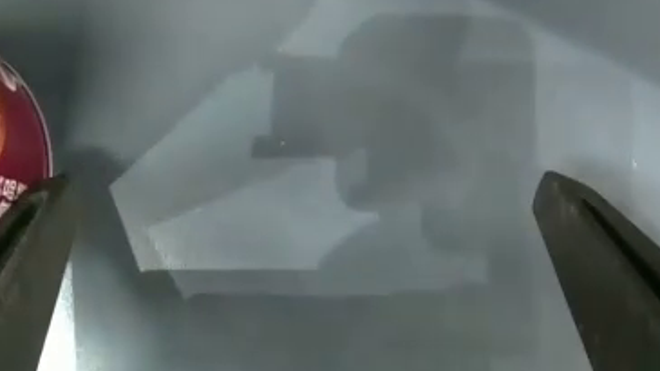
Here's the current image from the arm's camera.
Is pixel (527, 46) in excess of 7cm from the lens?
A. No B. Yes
B.
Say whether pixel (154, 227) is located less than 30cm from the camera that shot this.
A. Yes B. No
A.
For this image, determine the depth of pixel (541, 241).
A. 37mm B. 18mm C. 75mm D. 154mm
D.
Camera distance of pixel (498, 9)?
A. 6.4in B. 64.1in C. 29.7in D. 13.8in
A.
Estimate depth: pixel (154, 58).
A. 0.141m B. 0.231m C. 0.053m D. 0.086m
A.
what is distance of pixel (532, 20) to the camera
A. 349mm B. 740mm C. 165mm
C.
